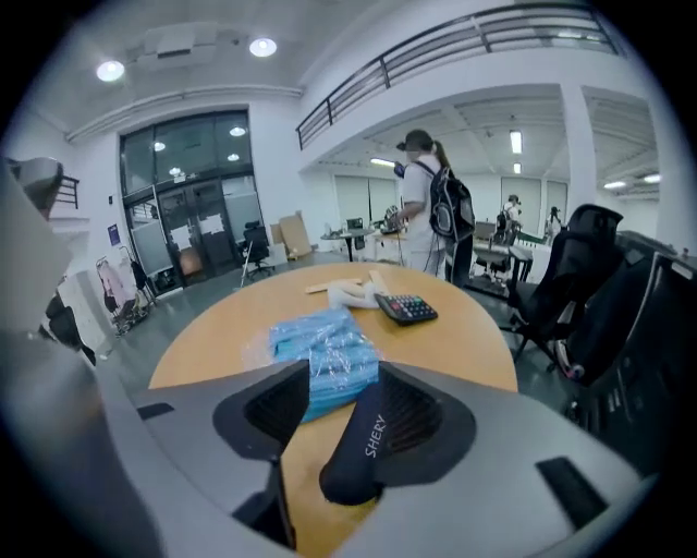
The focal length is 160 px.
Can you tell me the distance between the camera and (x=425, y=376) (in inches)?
2.96

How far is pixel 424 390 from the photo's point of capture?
0.208 feet

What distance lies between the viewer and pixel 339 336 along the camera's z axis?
28.6 cm

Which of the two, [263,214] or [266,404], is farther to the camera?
[263,214]

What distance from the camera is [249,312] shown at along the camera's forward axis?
47.4 centimetres

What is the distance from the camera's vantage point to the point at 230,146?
2.785 meters

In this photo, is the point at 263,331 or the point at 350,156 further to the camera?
the point at 350,156

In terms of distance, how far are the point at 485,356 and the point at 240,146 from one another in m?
5.172

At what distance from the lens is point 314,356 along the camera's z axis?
0.778 feet

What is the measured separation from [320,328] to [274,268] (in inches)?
139.14

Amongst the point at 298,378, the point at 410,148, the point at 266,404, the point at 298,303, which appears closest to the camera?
the point at 266,404

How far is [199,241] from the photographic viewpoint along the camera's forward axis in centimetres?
308.9

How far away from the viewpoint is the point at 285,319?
1.366 feet

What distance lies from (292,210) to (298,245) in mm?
973

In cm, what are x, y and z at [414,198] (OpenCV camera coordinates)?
(40.2, -48.9, 90.9)

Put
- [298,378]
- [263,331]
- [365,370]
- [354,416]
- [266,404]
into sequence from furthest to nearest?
1. [263,331]
2. [365,370]
3. [354,416]
4. [298,378]
5. [266,404]

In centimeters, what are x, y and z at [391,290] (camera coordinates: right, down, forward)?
(13.0, 3.5, 48.7)

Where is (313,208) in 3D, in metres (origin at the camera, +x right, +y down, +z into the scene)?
(-1.022, -2.018, 4.465)

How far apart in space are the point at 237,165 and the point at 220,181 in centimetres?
58.0

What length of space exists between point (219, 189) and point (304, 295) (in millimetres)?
4411

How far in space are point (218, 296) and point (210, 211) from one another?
221.3 centimetres

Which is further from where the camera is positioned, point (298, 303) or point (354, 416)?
point (298, 303)

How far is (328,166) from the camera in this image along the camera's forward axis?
4.195m
